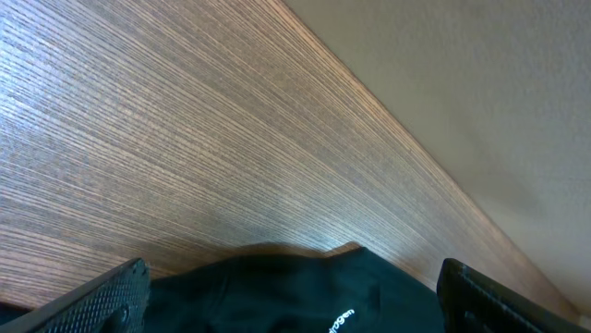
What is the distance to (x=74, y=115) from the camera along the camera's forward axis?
191 millimetres

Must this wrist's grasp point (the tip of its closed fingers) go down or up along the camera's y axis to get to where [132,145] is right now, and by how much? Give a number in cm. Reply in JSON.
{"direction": "up", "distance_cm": 4.9}

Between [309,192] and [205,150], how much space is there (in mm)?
109

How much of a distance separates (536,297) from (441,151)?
487mm

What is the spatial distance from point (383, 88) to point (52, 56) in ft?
0.911

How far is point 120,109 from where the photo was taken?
0.205m

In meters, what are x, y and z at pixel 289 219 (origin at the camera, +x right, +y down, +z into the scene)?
(-0.006, 0.049, 0.282)

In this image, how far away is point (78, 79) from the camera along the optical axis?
0.628 ft

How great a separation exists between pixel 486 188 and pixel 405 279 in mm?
168

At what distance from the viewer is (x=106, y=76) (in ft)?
0.656

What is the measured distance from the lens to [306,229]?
293 millimetres

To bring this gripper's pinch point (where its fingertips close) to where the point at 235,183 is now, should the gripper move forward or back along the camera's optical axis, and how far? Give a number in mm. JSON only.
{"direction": "forward", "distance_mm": 157}

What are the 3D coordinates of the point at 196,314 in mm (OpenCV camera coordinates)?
(-79, 116, 235)

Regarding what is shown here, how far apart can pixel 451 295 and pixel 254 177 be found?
0.195m

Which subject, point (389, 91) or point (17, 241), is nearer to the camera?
point (17, 241)

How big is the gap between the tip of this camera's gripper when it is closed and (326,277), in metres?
0.223

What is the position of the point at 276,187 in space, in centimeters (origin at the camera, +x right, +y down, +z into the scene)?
(-1.8, 1.8, 27.3)

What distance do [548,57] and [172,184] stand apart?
11.06 inches

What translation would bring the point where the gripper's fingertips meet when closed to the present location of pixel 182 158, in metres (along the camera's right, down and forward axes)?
(-0.086, -0.040, 0.133)

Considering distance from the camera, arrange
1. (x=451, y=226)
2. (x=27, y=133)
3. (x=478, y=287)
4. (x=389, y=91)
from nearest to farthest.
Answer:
(x=478, y=287), (x=27, y=133), (x=389, y=91), (x=451, y=226)

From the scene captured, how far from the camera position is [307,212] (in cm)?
29.3

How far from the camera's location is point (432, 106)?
0.305m

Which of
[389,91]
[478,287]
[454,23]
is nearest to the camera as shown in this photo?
[478,287]

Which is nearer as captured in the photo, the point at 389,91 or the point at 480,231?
the point at 389,91

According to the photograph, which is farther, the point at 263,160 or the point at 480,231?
the point at 480,231

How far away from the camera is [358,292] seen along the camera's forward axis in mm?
326

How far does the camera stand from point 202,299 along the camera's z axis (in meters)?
0.238
